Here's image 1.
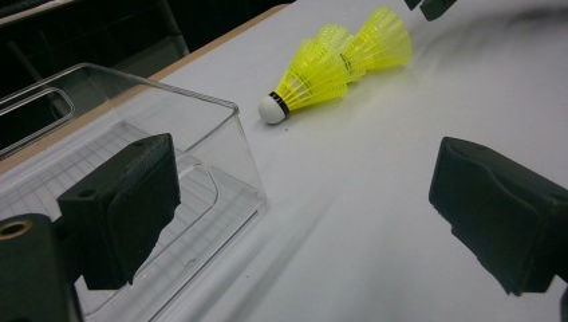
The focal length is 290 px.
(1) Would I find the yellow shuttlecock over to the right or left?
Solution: Right.
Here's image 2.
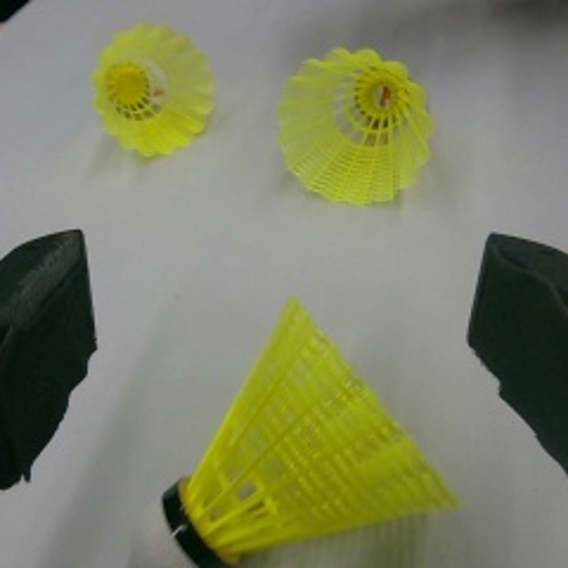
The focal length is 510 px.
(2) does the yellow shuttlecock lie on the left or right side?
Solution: Left.
